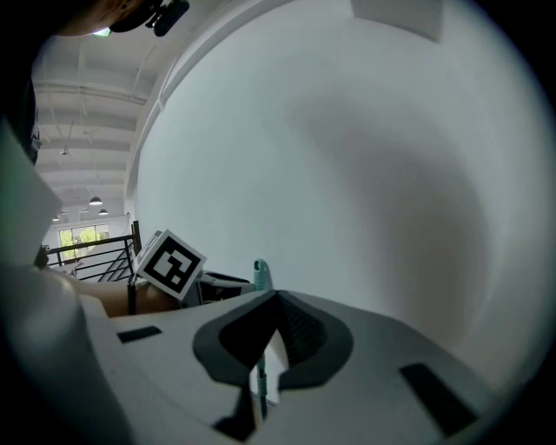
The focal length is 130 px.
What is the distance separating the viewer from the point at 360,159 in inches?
6.63

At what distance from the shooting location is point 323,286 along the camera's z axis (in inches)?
8.31

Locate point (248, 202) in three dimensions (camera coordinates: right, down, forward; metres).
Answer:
(-0.064, -0.045, 0.273)

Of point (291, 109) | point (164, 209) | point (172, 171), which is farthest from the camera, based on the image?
point (164, 209)

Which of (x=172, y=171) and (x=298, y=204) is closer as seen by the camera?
(x=298, y=204)

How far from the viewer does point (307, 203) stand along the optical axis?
0.705ft

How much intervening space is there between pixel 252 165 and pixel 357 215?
0.728 ft

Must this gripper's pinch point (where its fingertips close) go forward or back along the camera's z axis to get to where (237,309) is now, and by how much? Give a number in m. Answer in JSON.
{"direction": "back", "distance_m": 0.036}

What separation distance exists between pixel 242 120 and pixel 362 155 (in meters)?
0.28

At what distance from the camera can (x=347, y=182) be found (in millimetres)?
182

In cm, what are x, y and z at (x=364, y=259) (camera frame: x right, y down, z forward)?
(13.2, 5.6, 17.8)

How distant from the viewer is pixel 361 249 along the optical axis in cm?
17.9

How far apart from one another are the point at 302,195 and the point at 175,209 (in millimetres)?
541

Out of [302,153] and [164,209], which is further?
[164,209]

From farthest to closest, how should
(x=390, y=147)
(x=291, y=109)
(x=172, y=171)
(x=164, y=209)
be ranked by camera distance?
(x=164, y=209)
(x=172, y=171)
(x=291, y=109)
(x=390, y=147)

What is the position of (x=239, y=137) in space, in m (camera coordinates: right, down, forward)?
(-0.095, -0.205, 0.275)

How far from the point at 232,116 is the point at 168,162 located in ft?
1.55

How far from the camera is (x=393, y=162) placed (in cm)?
14.6

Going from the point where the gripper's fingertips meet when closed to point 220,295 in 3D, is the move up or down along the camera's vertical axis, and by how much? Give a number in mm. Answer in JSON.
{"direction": "down", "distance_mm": 59}

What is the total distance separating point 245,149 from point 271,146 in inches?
2.76

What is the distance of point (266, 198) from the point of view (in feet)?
0.83

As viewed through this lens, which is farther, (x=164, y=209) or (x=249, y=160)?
(x=164, y=209)

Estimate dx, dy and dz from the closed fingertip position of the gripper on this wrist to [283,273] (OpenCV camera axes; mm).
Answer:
(16, 45, 140)

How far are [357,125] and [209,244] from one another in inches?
17.24

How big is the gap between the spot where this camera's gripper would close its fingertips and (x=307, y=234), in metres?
0.13

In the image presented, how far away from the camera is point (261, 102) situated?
0.781 ft

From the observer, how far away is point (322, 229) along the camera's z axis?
0.678 feet
